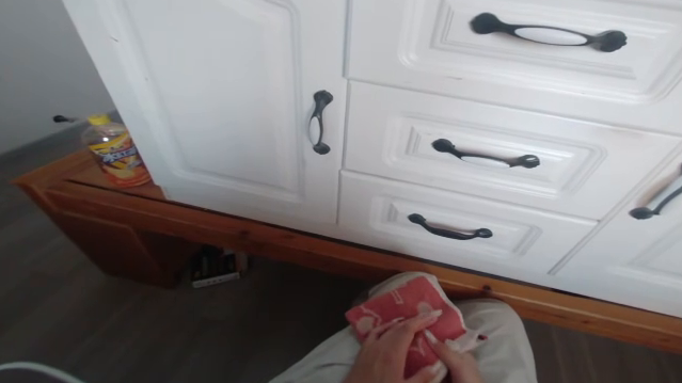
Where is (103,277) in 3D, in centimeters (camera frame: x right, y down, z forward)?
(-75.3, 34.3, 133.4)

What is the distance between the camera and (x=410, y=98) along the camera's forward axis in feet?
1.232

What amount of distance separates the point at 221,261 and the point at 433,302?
90.4 centimetres

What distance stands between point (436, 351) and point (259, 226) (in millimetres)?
459

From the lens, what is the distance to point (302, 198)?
0.655 metres

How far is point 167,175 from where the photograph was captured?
2.472 feet

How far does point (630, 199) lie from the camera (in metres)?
0.402

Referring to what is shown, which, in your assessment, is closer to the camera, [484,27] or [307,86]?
[484,27]

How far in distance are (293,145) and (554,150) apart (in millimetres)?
378

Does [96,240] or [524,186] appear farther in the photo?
[96,240]

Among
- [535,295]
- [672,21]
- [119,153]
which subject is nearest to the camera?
[672,21]

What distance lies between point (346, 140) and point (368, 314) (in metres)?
0.342

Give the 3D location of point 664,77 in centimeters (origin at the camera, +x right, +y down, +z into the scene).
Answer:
(30.5, -13.8, 24.6)

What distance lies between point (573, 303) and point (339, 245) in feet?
1.564

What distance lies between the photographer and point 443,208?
538 millimetres

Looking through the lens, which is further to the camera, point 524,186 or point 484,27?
point 524,186

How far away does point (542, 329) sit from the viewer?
110.8 centimetres

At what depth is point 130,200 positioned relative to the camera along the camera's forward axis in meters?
0.892

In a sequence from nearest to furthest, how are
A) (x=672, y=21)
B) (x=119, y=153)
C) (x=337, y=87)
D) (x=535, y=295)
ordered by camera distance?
1. (x=672, y=21)
2. (x=337, y=87)
3. (x=535, y=295)
4. (x=119, y=153)

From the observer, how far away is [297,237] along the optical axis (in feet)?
2.511

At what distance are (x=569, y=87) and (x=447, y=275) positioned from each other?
1.766 feet

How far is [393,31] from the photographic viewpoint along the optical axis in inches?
11.81

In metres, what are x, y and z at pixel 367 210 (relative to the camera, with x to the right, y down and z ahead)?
(0.049, 0.043, 0.619)
